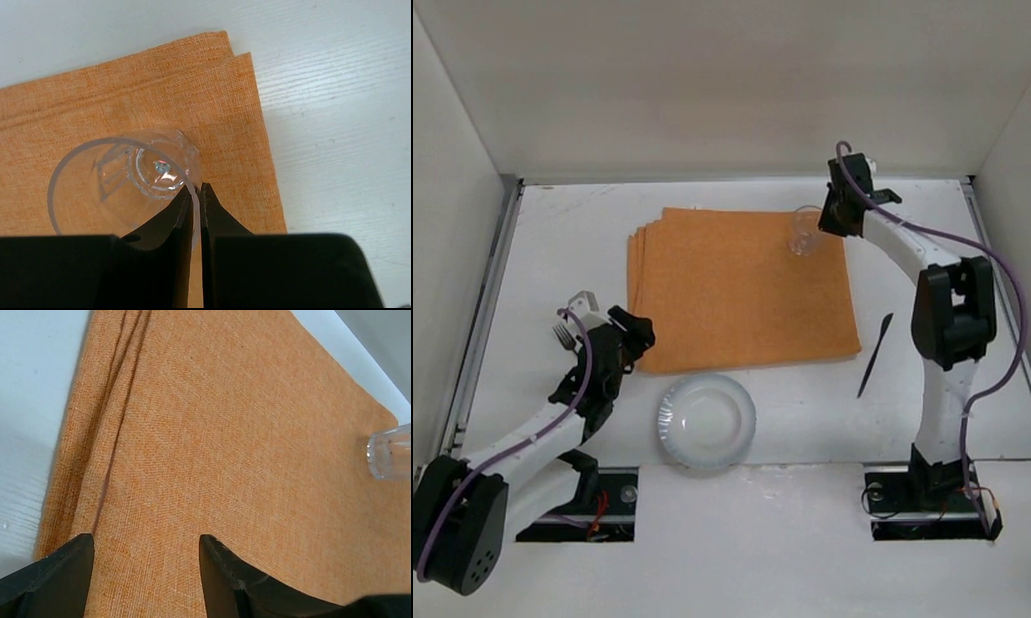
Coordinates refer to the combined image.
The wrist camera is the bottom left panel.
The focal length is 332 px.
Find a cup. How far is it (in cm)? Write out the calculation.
Position in the image: (401, 450)
Edges: (399, 427), (399, 479)
Size in pixels = 479 - 427 = 52 px
Physical size ≈ 6.6 cm
Distance from the camera = focal length * physical size / size in pixels = 332 * 6.6 / 52 = 42.1 cm
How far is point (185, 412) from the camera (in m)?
0.261
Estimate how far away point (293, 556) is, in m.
0.314
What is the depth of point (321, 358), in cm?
40.0
